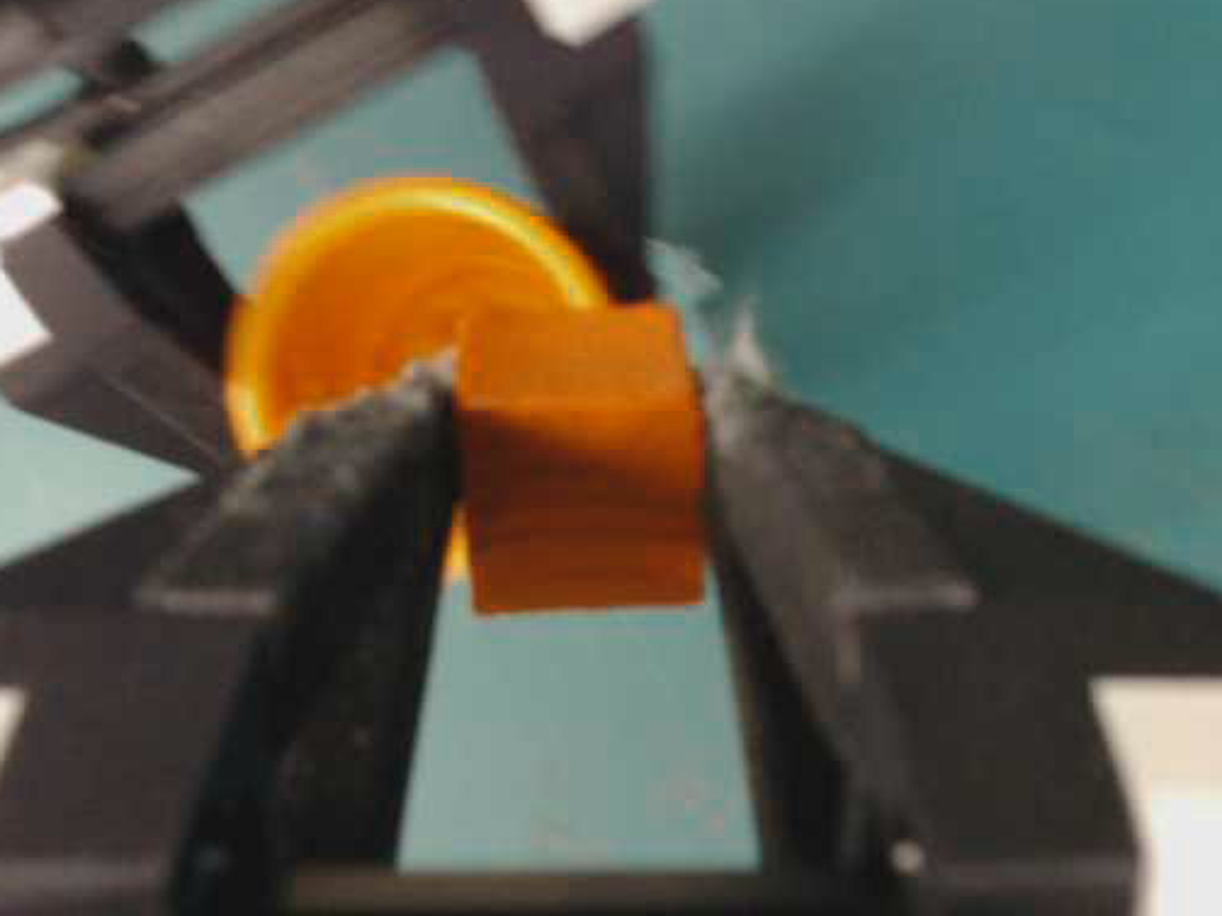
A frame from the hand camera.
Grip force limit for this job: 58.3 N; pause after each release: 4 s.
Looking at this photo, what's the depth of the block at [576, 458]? Approximately 141 millimetres
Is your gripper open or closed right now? It is partly closed, with its fingers gripping something between them.
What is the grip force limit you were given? 58.3 N
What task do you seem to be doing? I seem to be moving an orange block to or from a round orange container, with another gripper at the container.
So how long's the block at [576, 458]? Approximately 30 millimetres
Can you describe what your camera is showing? Two dark gripper fingers hold an orange block in front of a round orange container, with another dark gripper around the container and a teal surface behind.
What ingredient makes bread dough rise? Yeast
